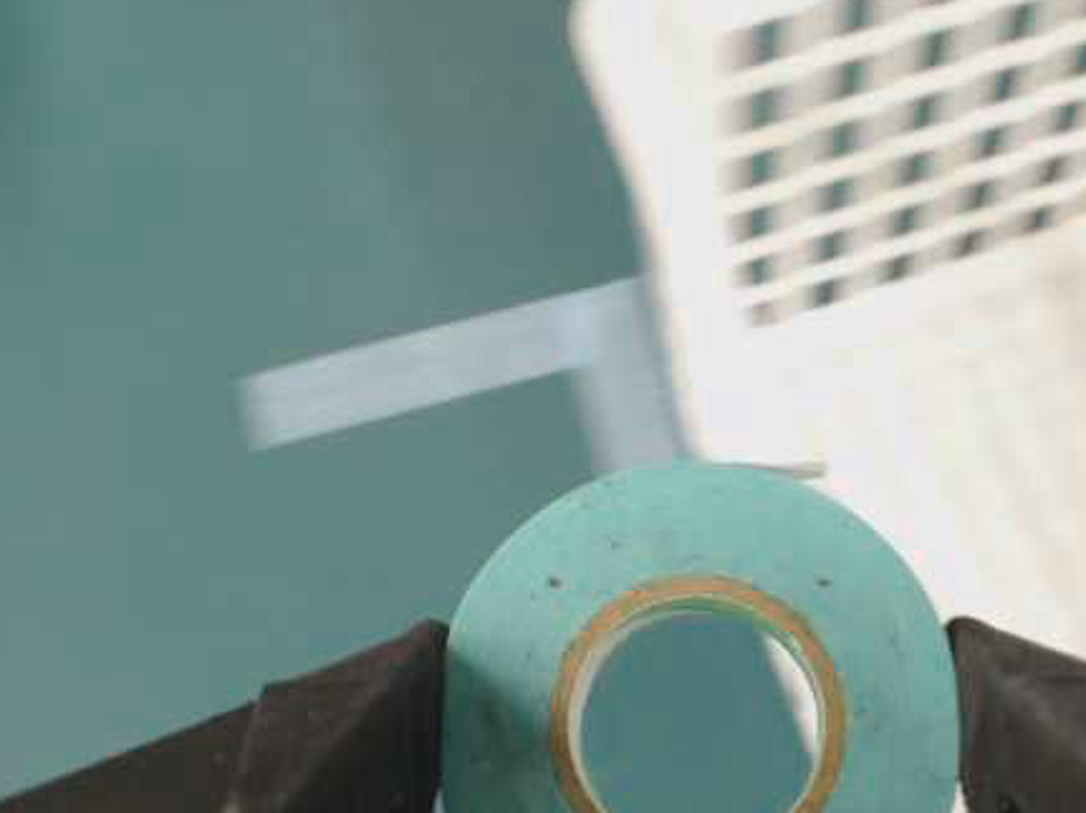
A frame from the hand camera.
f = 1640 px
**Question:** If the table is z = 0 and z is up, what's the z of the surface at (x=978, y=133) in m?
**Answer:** 0.059

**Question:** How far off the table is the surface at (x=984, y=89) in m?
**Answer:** 0.071

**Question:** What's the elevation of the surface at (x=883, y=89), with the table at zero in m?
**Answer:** 0.080

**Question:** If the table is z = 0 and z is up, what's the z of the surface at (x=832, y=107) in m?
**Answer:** 0.080

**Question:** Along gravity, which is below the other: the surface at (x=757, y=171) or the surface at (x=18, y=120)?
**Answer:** surface at (x=18, y=120)

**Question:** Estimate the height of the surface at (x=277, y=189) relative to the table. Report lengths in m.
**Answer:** 0.000

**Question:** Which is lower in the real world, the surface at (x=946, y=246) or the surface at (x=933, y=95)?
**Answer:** surface at (x=946, y=246)

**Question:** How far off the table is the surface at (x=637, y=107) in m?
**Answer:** 0.122

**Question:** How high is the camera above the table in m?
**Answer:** 0.317

